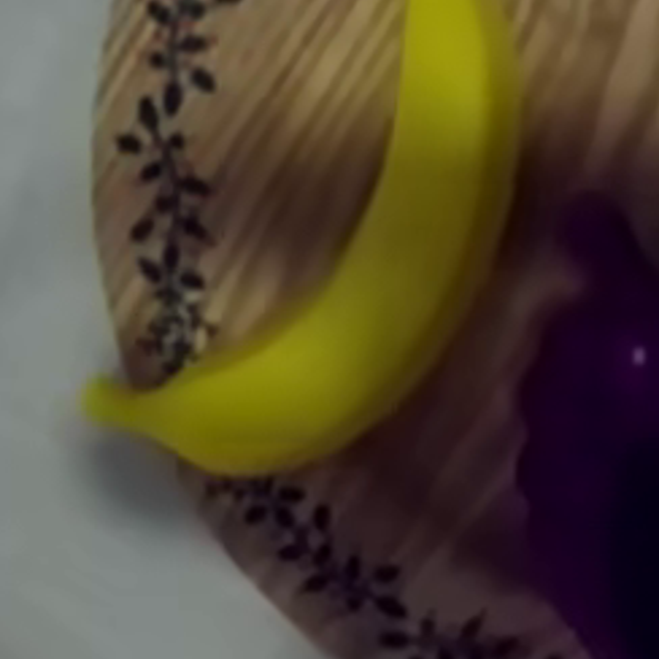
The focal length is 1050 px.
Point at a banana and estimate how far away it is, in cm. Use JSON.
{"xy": [398, 236], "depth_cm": 24.3}
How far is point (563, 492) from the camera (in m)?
0.23
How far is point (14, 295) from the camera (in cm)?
32.0
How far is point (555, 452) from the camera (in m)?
0.23
